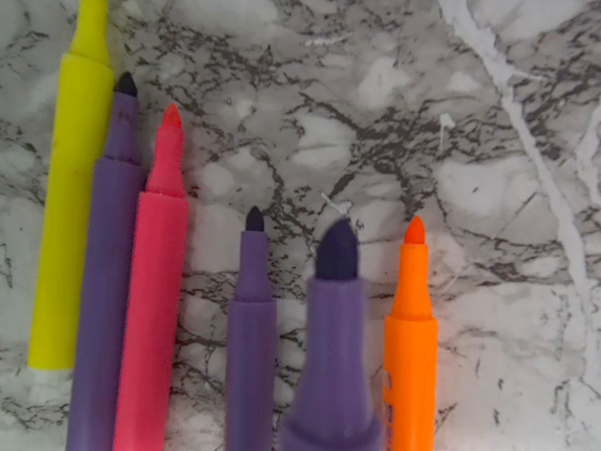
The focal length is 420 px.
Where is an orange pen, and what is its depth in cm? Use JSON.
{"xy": [413, 329], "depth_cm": 11.4}
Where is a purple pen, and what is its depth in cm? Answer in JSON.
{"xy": [117, 188], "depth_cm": 13.0}
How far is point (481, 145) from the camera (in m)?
0.120
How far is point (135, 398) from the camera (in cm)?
13.3
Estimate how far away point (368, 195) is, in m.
0.127
